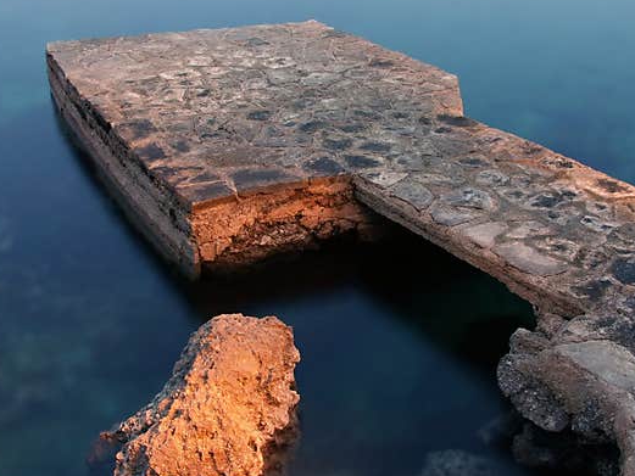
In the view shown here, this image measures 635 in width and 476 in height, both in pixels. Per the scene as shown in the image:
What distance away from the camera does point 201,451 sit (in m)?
4.12

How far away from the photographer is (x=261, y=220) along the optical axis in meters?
6.01

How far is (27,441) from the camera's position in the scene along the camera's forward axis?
15.8 ft

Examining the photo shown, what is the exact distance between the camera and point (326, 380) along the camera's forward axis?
5150mm

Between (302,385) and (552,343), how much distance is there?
1.53 m

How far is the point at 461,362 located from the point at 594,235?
110 centimetres

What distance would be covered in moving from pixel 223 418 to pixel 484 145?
3084 mm

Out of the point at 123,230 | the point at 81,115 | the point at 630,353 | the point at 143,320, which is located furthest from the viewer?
the point at 81,115

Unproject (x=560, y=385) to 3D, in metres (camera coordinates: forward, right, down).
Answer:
(4.08, 1.14, 0.69)

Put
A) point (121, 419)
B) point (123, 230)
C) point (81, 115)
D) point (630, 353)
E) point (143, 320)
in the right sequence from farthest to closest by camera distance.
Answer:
point (81, 115)
point (123, 230)
point (143, 320)
point (121, 419)
point (630, 353)

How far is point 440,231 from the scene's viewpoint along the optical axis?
5.32 m

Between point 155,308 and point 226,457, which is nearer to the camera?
point 226,457

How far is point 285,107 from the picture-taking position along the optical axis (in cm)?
720

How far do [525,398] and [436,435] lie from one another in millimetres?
665

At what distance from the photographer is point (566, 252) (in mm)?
4912

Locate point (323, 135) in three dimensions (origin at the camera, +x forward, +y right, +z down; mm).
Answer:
(6614, 47, -775)

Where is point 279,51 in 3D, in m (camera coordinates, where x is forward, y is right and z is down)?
(8.76, -0.38, -1.86)

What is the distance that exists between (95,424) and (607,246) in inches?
121

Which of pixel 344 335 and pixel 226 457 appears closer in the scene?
pixel 226 457

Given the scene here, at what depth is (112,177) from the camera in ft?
24.9

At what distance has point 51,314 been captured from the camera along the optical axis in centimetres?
599

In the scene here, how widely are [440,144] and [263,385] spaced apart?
2603 mm

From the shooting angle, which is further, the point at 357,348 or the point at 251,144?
the point at 251,144
